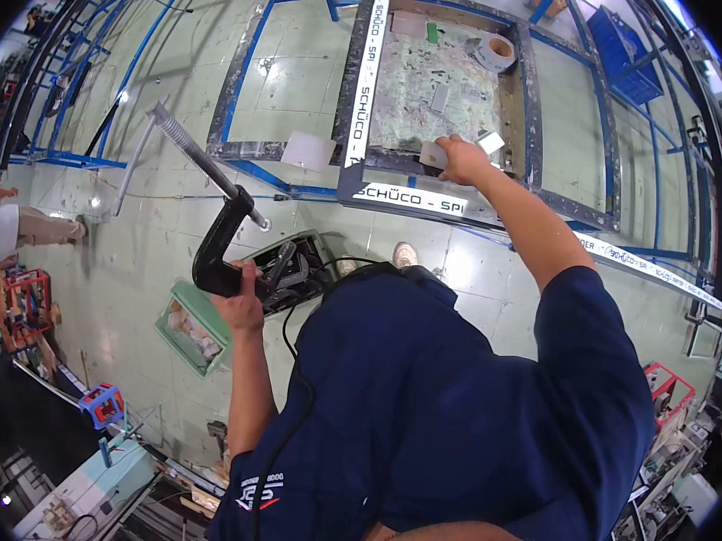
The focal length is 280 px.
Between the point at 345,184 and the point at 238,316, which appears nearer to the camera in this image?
the point at 238,316

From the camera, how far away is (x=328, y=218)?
1.407m

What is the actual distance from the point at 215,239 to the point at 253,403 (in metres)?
0.265

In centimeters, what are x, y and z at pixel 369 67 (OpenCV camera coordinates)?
(2.0, -40.8, 44.6)

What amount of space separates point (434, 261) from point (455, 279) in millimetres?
155

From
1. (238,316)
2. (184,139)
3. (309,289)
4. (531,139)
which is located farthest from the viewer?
(309,289)

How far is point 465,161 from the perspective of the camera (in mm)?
466

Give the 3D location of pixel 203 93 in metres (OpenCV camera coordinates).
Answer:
(-1.069, -1.231, 1.386)

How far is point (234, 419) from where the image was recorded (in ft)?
1.238

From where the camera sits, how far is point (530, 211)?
1.121 ft

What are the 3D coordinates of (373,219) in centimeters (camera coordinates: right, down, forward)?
(6.6, -26.0, 141.5)

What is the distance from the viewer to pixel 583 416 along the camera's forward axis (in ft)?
0.434

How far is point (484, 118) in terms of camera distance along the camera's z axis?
651 mm

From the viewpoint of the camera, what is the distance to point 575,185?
4.370 feet

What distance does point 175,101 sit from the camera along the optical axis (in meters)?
1.402

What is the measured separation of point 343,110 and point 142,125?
2.080m

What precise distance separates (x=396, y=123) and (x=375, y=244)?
2.640ft

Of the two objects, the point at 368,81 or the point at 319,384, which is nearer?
the point at 319,384

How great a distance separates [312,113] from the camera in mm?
1376

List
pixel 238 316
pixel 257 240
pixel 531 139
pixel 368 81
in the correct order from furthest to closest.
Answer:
pixel 257 240
pixel 531 139
pixel 368 81
pixel 238 316

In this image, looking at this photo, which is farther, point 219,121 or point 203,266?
point 219,121

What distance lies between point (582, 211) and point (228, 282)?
83.8 cm

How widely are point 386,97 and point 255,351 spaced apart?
70.6 centimetres
